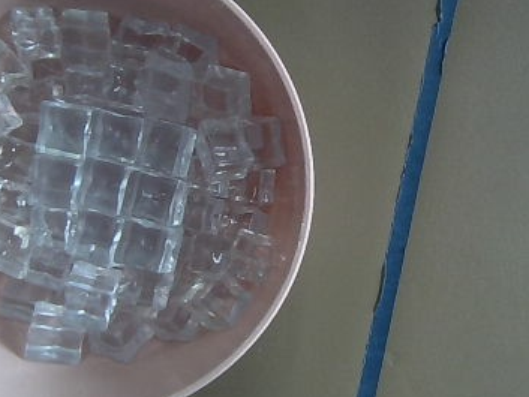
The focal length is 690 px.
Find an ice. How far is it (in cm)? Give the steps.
Pixel: (54, 340)
Endpoints: (29, 329), (84, 338)
Apparent size = √((84 - 29)² + (338 - 329)²) = 56 px
Real size ≈ 2.6 cm
Distance = focal length · real size / apparent size = 690 · 2.6 / 56 = 32.0 cm
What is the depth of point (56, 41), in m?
0.331
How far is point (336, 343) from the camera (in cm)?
38.1
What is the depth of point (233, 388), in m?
0.382
